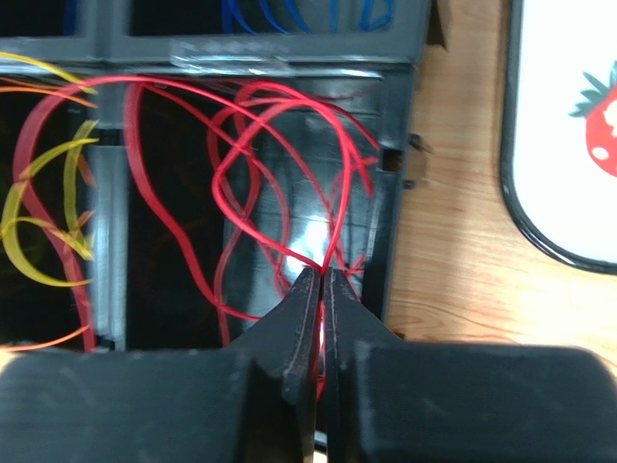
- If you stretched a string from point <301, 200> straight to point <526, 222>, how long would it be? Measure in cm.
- 10.9 cm
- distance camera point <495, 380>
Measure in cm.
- 3.2 cm
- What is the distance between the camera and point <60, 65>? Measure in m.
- 0.170 m
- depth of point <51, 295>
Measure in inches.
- 10.8 in
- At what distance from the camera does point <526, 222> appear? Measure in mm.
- 175 mm
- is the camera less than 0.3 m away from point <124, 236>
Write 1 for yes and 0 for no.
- 1
